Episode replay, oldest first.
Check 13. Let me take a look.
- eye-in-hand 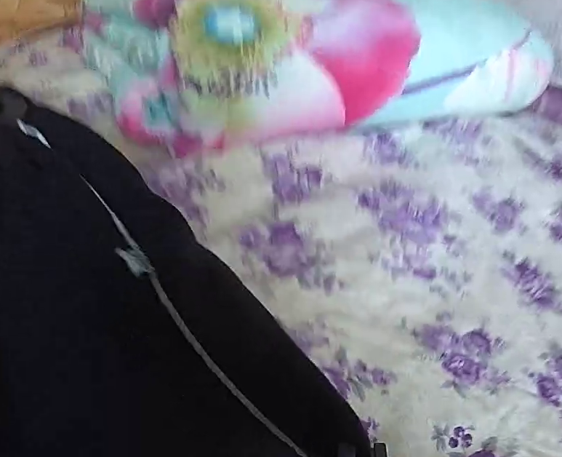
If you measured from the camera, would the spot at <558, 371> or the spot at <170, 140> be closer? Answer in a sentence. The spot at <558, 371> is closer.
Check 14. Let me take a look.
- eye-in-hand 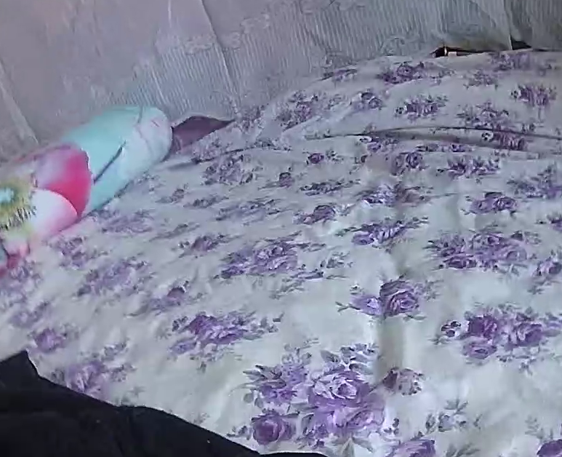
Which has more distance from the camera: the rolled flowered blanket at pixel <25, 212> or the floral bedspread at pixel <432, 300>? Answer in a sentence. The rolled flowered blanket is further.
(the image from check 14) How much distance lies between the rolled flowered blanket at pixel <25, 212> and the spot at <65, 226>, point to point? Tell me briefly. Straight line: 75 millimeters.
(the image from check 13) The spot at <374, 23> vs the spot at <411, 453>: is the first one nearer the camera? No
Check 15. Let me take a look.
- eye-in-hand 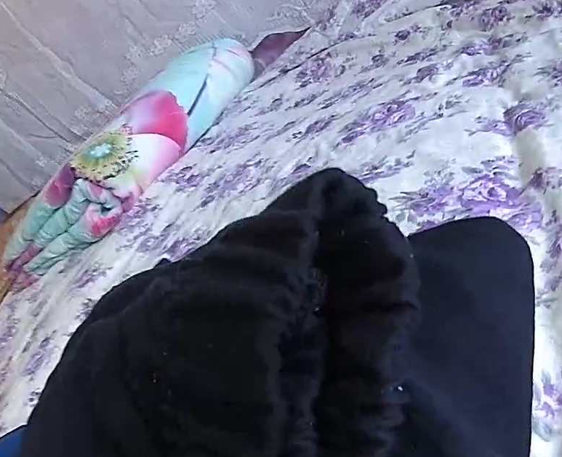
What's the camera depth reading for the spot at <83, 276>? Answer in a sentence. That's 451 millimeters.
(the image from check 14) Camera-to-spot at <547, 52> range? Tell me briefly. Depth: 553 millimeters.
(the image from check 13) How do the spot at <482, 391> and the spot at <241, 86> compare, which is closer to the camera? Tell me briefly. Should be the spot at <482, 391>.
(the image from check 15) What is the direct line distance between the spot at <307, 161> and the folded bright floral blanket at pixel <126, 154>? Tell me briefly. 302 millimeters or so.
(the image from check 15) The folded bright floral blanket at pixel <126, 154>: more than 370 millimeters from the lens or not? Yes
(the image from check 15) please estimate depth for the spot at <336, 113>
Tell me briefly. Looks like 422 millimeters.
